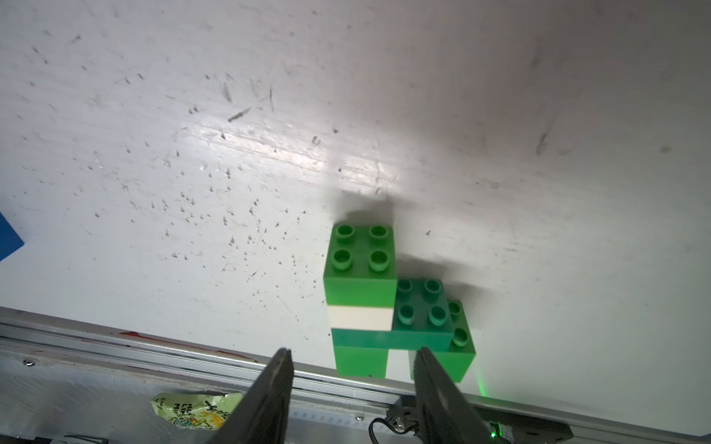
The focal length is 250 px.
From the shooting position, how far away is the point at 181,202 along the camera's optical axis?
0.128 m

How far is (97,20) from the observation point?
8.4 cm

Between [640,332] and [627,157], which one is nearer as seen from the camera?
[627,157]

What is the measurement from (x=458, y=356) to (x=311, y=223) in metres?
0.102

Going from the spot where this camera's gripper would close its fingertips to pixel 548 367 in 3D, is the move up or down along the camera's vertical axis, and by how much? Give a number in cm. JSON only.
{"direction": "down", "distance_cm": 6.4}

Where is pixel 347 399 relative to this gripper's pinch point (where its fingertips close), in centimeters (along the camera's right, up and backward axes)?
(-0.7, -13.2, -17.6)

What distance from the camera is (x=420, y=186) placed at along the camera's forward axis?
11.4cm

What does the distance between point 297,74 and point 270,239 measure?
0.267ft

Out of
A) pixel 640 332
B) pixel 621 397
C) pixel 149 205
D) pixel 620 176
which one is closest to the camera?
pixel 620 176

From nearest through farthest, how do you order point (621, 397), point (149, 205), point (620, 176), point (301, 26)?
1. point (301, 26)
2. point (620, 176)
3. point (149, 205)
4. point (621, 397)

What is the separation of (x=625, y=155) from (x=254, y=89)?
14.7 centimetres

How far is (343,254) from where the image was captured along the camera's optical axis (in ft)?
0.377

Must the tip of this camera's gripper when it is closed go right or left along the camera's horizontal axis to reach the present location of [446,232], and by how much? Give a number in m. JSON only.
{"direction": "right", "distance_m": 0.047}

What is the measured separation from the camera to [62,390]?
0.955ft

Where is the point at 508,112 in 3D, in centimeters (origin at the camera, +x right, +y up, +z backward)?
(5.8, 3.7, -9.3)

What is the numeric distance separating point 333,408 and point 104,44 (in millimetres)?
327

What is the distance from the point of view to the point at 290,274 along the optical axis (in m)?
0.157

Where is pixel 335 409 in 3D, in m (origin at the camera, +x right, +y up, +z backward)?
(-0.020, -0.200, -0.281)

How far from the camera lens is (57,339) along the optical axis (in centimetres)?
23.2

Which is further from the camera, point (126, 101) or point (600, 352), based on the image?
point (600, 352)

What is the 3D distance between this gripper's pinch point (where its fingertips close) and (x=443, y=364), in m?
0.070

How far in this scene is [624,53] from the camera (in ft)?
0.263

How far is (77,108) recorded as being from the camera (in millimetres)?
102

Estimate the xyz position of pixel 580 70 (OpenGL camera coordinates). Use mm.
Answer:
(76, 47, -84)

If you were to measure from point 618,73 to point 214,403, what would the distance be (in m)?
0.385

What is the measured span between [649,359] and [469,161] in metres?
0.229

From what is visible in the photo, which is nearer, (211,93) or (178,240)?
(211,93)
